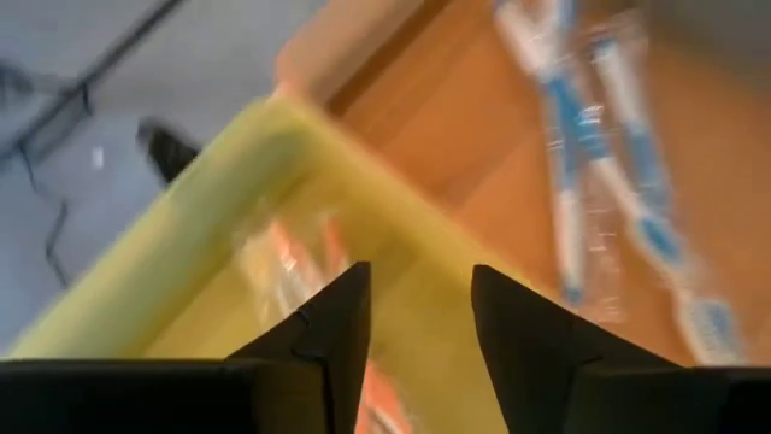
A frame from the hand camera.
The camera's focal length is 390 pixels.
what's the in-plane offset to the yellow tray @ <229, 192> from the tool tip's line
I need it in inches. Answer in JSON. Positive means right and up.
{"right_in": -3.5, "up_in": 0.1}
